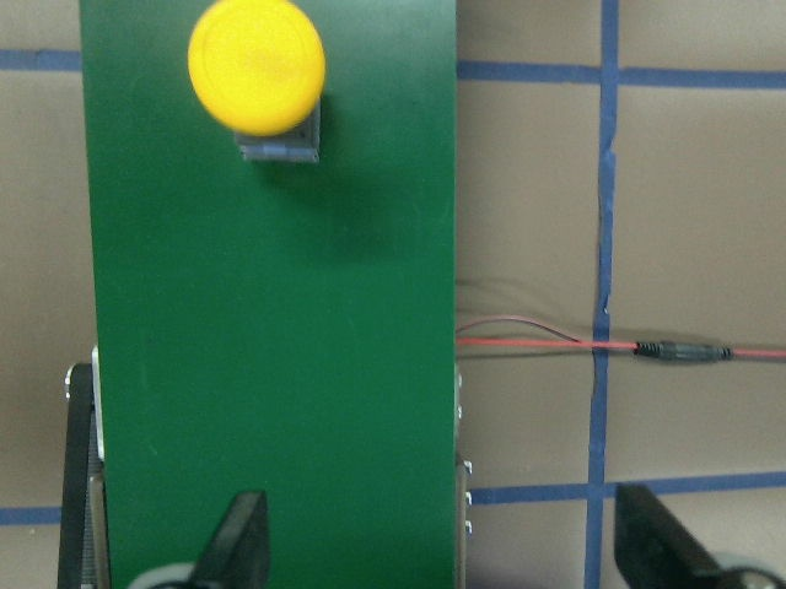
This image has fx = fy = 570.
fingers to the yellow cap at (254, 49) forward along the tool axis ... 0.011 m
TCP line-up move for the yellow cap at (254, 49) ... left 0.051 m, up 0.125 m
